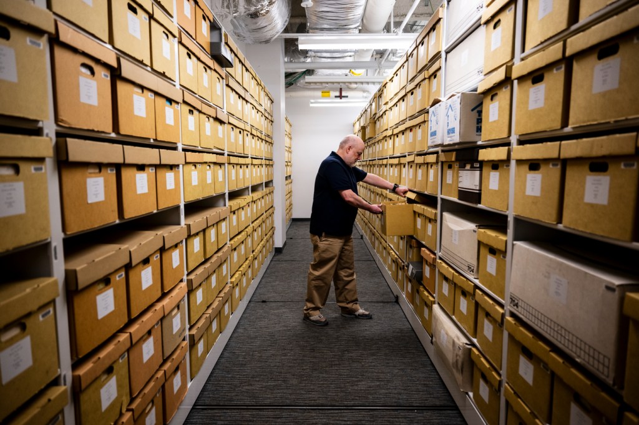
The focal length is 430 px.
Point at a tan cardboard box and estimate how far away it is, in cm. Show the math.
Pixel: (82, 82)
Edge pixels: (72, 29), (90, 129)
Apparent span = √((90 − 72)² + (129 − 29)²) = 102 px
True span ≈ 30.4 cm
Depth = focal length × true span ÷ apparent span = 430 × 30.4 ÷ 102 = 128.2 cm
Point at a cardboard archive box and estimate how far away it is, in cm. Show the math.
Pixel: (95, 293)
Edge pixels: (87, 352), (100, 243)
Apparent span = √((100 − 87)² + (352 − 243)²) = 110 px
True span ≈ 35.0 cm
Depth = focal length × true span ÷ apparent span = 430 × 35.0 ÷ 110 = 136.8 cm
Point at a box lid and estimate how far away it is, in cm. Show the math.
Pixel: (88, 151)
Edge pixels: (57, 148), (123, 155)
Apparent span = √((123 − 57)² + (155 − 148)²) = 66 px
True span ≈ 20.0 cm
Depth = focal length × true span ÷ apparent span = 430 × 20.0 ÷ 66 = 130.3 cm
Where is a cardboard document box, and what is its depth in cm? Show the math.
Pixel: (538, 181)
Edge pixels: (536, 143), (540, 219)
Apparent span = √((540 − 536)² + (219 − 143)²) = 76 px
True span ≈ 26.5 cm
Depth = focal length × true span ÷ apparent span = 430 × 26.5 ÷ 76 = 149.9 cm
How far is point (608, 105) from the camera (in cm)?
121.0
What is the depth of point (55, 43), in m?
1.18
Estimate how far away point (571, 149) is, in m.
1.33
